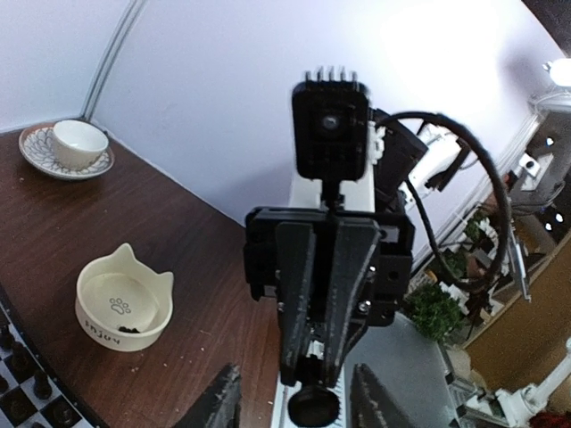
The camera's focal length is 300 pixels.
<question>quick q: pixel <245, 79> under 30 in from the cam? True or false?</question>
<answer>True</answer>
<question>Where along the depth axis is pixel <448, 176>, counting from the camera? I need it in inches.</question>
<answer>Pixel <448, 176> sits about 17.4 in away.</answer>
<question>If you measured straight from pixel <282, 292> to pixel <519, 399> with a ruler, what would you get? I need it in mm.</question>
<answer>It's about 1006 mm.</answer>
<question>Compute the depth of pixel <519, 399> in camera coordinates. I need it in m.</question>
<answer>Close to 0.632 m.</answer>
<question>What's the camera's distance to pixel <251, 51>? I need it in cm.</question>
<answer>That's 62.4 cm.</answer>
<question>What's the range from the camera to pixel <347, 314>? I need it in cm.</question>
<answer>11.4 cm from the camera.</answer>
